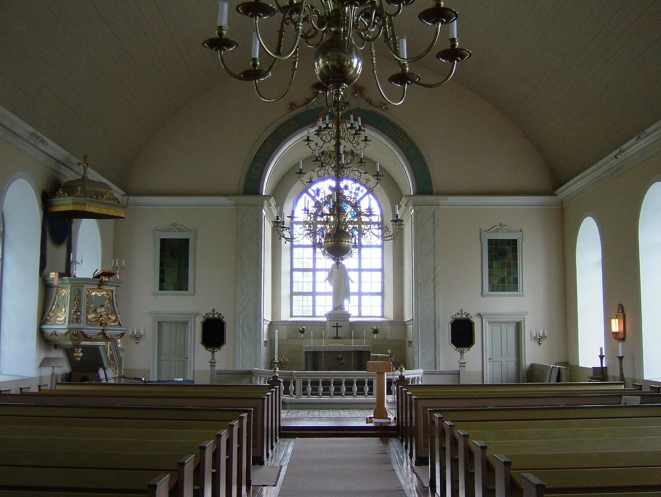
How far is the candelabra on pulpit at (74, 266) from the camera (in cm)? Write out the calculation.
Edge pixels: (75, 259), (75, 277)
Physical span ≈ 30.4 cm
Apparent span = 277 - 259 = 18 px
Focal length ≈ 660 px
Depth = focal length · physical span / apparent span = 660 · 30.4 / 18 = 1114.7 cm
